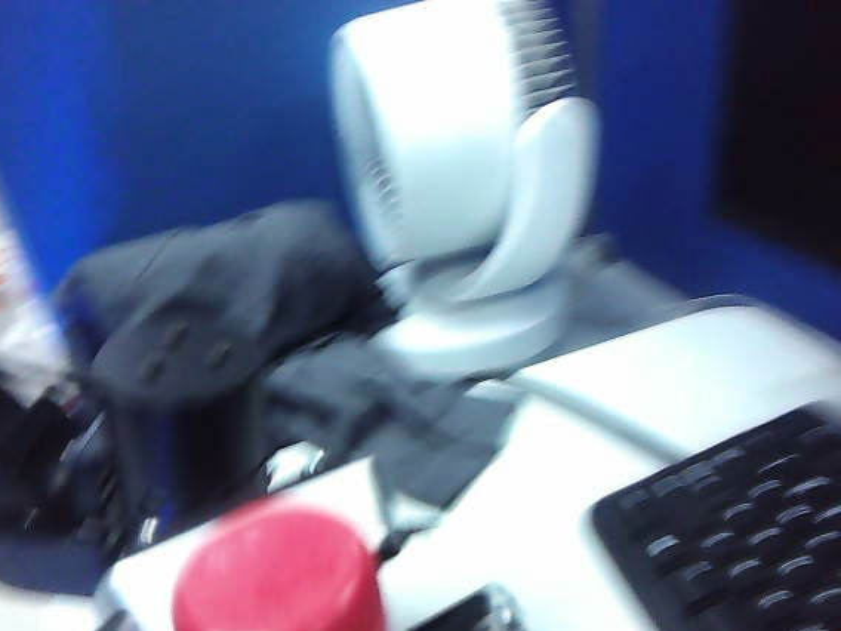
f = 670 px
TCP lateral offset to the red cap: Left 0.5 cm.
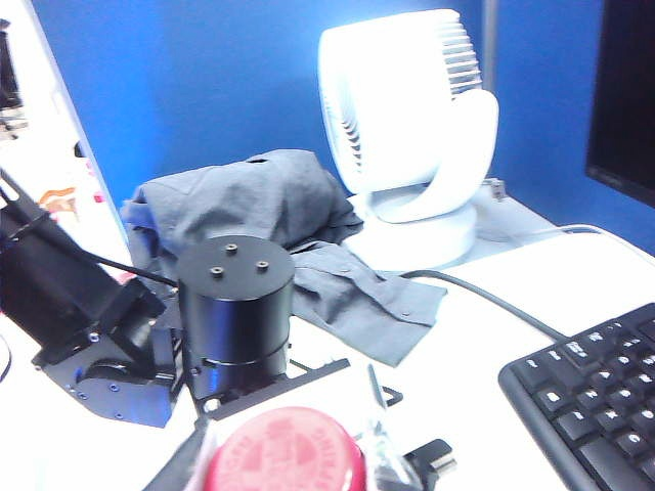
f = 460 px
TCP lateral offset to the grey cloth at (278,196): Left 5.9 cm.
